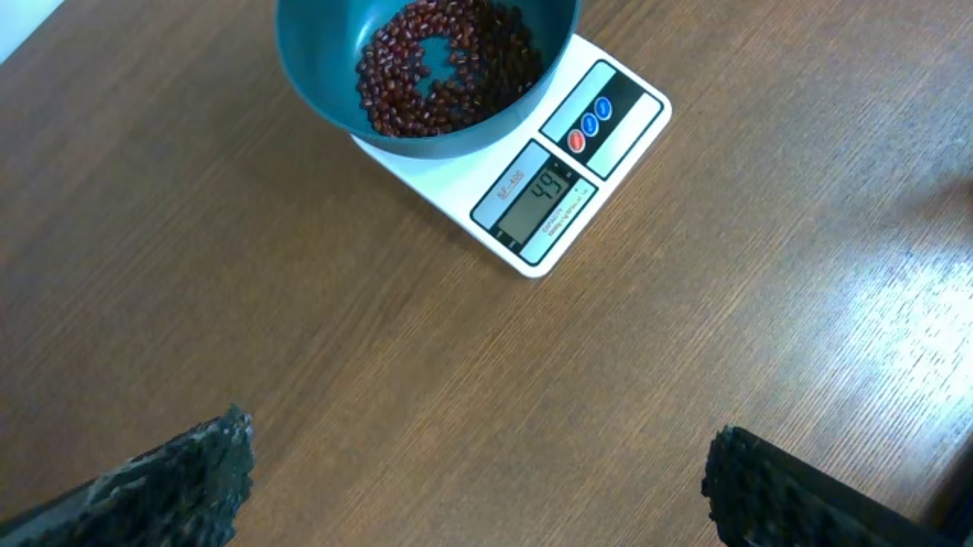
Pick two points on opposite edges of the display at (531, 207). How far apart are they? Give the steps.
Real span ≈ 5.1 cm
Endpoints: (510, 234), (559, 174)
Span in the image = √((559 - 510)² + (234 - 174)²) = 77 px
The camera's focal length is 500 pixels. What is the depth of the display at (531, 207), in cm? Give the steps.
Depth = focal length · real span / span in the image = 500 · 5.1 / 77 = 33.1 cm
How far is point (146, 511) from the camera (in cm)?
6.7
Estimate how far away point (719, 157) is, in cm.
33.1
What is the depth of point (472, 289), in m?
0.332
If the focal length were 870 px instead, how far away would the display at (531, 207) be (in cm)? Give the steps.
Depth = focal length · real span / span in the image = 870 · 5.1 / 77 = 57.6 cm
